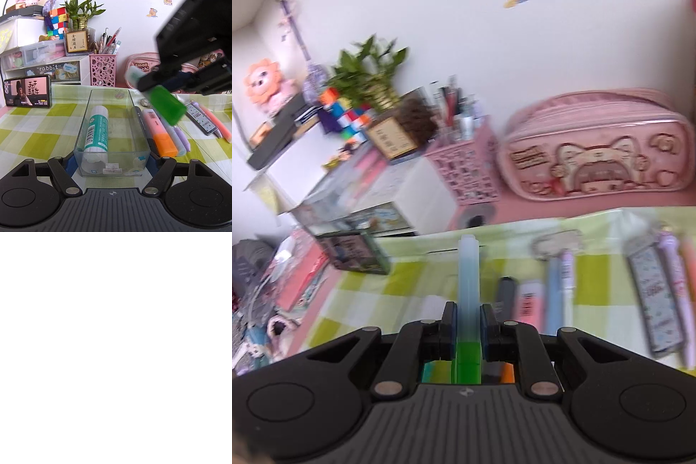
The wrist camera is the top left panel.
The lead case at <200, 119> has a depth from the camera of twenty-four centimetres.
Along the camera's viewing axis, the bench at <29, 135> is twenty centimetres out.
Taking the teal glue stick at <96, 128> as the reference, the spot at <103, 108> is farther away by five centimetres.
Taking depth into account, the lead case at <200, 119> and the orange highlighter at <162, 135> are twelve centimetres apart.
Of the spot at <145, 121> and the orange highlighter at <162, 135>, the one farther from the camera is the spot at <145, 121>.
